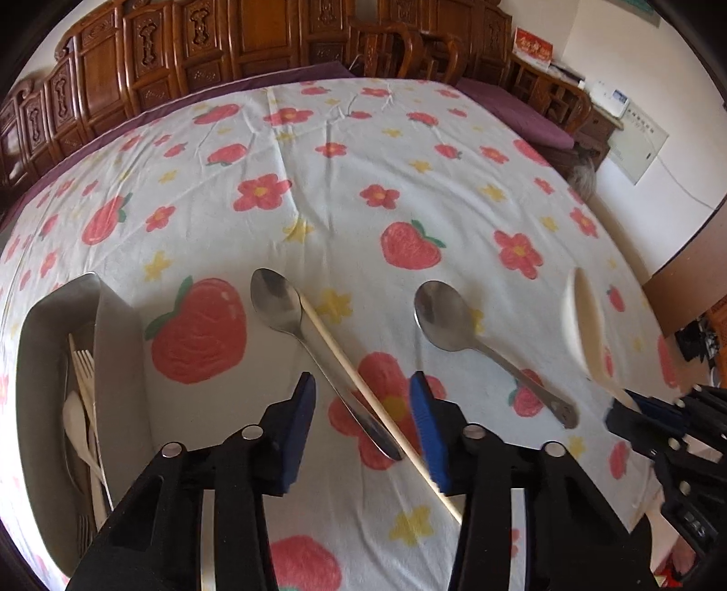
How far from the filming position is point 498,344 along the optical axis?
0.594 ft

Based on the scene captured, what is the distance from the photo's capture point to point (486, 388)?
0.17 m

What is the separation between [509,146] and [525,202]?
0.15m

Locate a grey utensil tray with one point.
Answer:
(117, 346)

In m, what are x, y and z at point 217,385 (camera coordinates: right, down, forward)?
(-0.090, 0.047, 0.151)

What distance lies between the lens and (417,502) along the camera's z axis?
131mm

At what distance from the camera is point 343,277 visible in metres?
0.20

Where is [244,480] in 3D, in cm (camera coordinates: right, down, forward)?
(-3.0, 4.3, 5.6)

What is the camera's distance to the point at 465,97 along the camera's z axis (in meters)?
0.44

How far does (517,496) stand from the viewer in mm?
131

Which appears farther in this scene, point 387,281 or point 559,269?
point 559,269

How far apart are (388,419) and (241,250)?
16.1 centimetres

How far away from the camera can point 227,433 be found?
0.456 ft

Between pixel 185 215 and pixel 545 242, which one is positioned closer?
pixel 185 215

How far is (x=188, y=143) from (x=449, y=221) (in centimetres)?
34.9

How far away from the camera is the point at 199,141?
27.7cm

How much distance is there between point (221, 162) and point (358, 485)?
12.90 inches

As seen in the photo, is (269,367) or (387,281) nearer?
(269,367)

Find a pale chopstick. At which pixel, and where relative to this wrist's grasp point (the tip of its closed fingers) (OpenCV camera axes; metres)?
[364, 390], offset (0.001, 0.012, 0.026)
